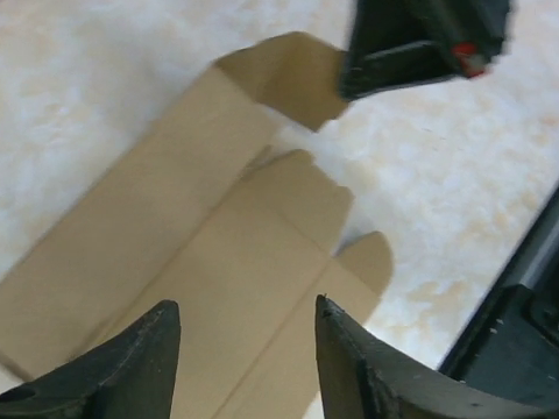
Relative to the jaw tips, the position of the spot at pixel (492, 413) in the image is lower.
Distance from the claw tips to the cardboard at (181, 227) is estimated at 90 mm.
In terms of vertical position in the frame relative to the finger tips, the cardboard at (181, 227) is further up.
